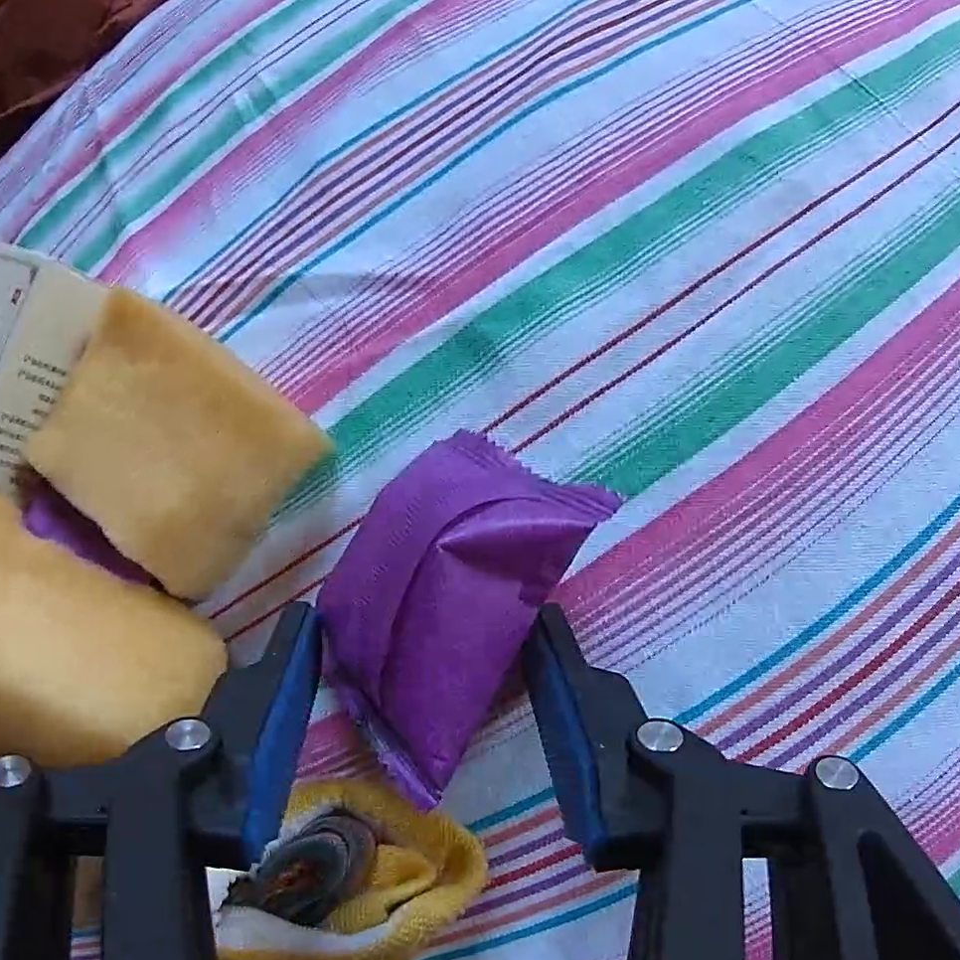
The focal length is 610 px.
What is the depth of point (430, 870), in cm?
10.7
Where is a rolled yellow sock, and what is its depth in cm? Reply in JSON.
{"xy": [364, 876], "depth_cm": 10.2}
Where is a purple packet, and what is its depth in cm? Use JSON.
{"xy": [453, 587], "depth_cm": 10.3}
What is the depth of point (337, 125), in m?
0.176
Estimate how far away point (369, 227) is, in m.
0.164
